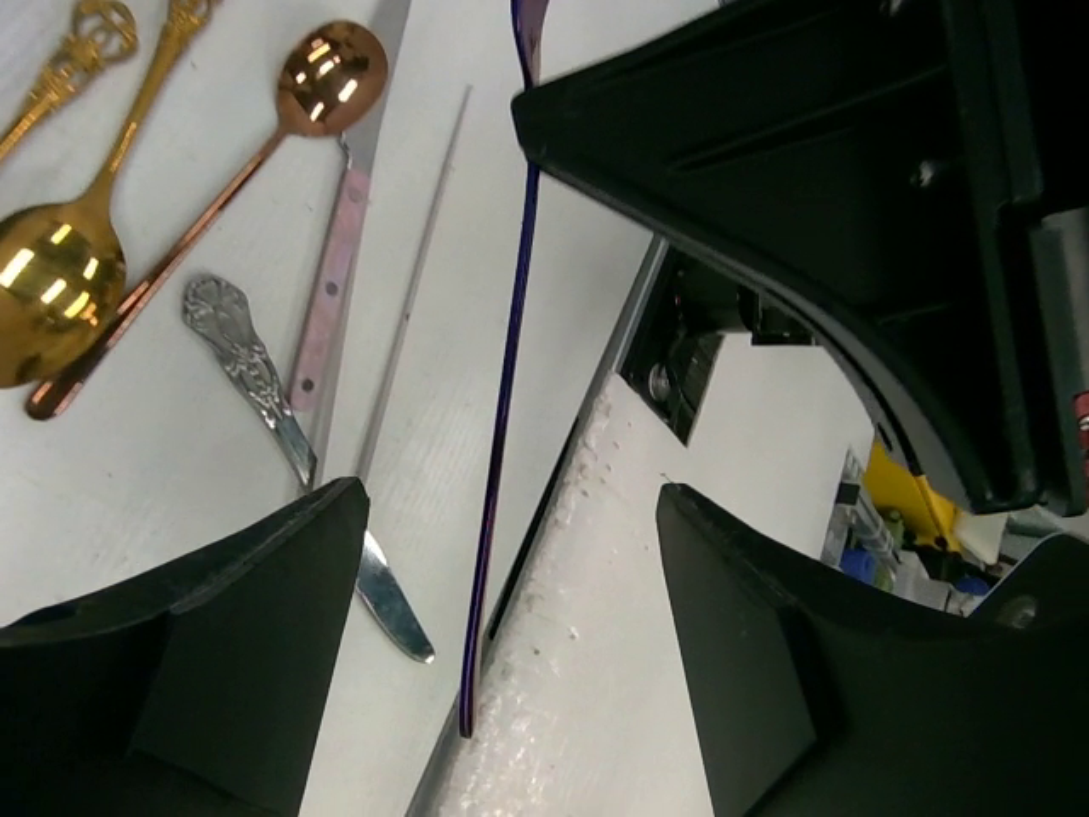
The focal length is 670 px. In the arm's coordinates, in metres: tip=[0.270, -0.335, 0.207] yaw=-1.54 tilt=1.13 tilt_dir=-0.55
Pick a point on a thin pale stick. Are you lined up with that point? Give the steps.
Thin pale stick: pixel (407, 307)
Going straight down, the gripper lands at: (185, 451)
Offset right in the image ≈ 0.107 m
Offset up in the image ≈ 0.070 m
Image right, in the arm's axes = (cos(yaw), sin(yaw)) = (cos(-1.54), sin(-1.54)) = (0.031, -1.000)
Image up, in the arm's axes = (-sin(yaw), cos(yaw)) = (1.000, 0.031)
Move = offset right × image right + offset up × image up = 0.107 × (0.031, -1.000) + 0.070 × (1.000, 0.031) = (0.073, -0.105) m
Target = tip + move = (0.270, -0.335) + (0.073, -0.105) = (0.343, -0.440) m
Length of the move = √(0.073² + (-0.105)²) = 0.128 m
Lined up (within 0.02 m)? 0.128 ≥ 0.02, so no
